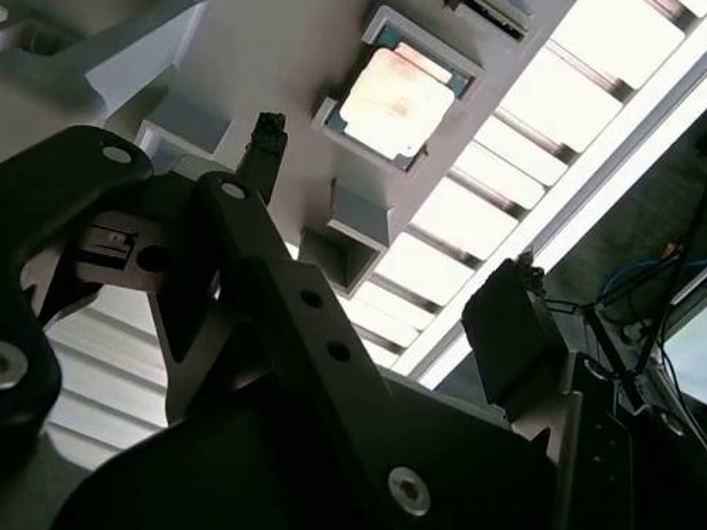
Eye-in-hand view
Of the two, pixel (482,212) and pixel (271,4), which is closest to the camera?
pixel (271,4)

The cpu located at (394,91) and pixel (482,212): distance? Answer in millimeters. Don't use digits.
ninety-five millimetres

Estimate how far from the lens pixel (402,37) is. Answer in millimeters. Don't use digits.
two hundred fifty millimetres

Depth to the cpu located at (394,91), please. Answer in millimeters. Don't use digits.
two hundred fifty-nine millimetres

